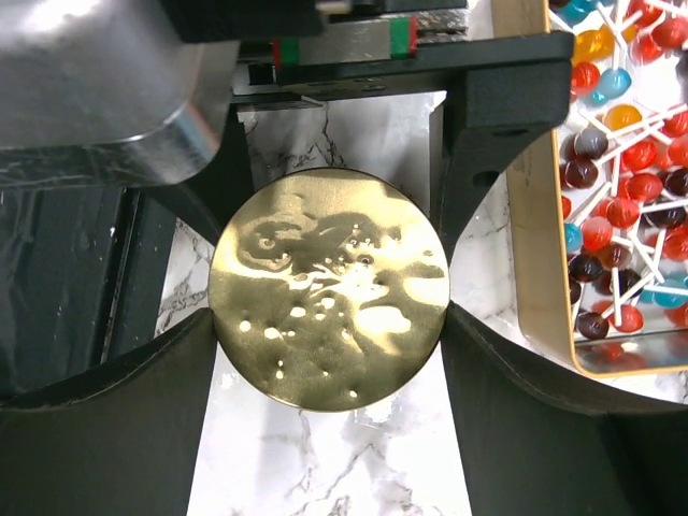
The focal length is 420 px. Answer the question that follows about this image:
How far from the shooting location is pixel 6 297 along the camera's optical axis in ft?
0.699

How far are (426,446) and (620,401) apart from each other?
169mm

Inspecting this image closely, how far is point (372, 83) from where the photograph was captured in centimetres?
10.1

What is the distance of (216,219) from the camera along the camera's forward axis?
15.8 cm

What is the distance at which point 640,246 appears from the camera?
0.198 m

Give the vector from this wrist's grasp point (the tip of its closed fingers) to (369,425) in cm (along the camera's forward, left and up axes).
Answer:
(6.8, -1.8, -6.5)

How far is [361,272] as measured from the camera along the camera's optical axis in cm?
13.9

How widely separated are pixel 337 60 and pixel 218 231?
9.4cm

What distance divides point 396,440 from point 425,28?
0.631ft

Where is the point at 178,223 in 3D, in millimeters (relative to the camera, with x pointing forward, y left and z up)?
(210, 84, 19)

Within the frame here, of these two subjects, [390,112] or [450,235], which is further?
[390,112]

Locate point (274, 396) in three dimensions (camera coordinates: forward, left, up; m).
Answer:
(0.139, 0.024, -0.045)

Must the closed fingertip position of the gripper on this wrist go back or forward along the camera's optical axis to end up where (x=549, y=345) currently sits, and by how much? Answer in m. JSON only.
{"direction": "forward", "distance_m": 0.032}

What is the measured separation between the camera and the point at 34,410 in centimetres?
6.2

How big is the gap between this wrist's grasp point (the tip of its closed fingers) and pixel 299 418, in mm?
94

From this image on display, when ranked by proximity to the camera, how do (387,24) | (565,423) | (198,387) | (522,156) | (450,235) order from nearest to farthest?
(565,423) → (387,24) → (198,387) → (450,235) → (522,156)

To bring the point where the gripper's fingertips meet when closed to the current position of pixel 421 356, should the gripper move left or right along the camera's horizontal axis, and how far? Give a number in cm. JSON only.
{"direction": "right", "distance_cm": 3.0}

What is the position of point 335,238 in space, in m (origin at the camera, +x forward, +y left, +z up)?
(0.139, 0.004, 0.007)

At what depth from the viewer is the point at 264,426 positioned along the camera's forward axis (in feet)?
0.715

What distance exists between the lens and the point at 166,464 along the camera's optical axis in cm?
10.2

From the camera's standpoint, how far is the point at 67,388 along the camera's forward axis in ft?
0.264

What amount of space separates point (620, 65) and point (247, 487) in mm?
282

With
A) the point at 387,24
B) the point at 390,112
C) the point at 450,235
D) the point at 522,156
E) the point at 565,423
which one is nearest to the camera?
the point at 565,423

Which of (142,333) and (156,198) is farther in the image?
(142,333)

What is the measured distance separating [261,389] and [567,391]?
0.315 feet

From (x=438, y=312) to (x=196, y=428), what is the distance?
0.081 metres

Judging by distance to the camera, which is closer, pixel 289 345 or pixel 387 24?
pixel 387 24
